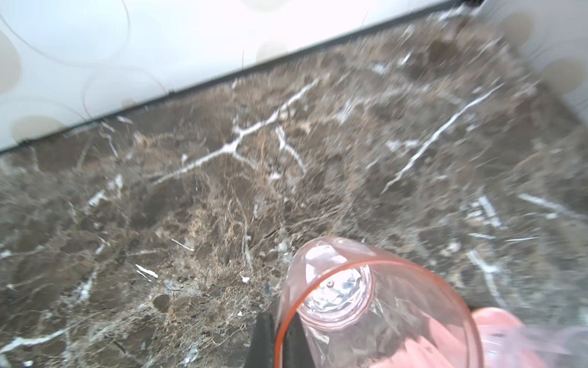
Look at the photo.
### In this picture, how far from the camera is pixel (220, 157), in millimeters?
~295 mm

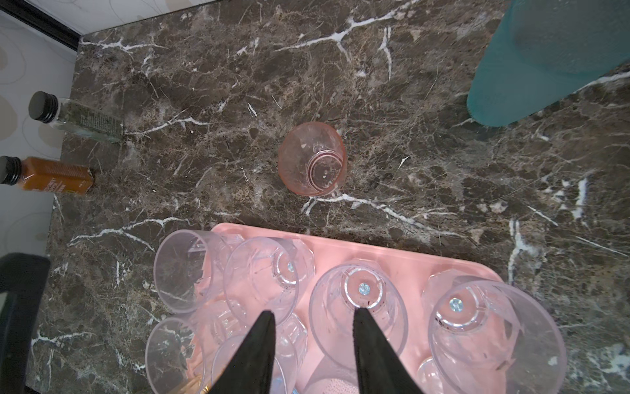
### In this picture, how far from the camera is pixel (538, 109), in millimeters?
~199 mm

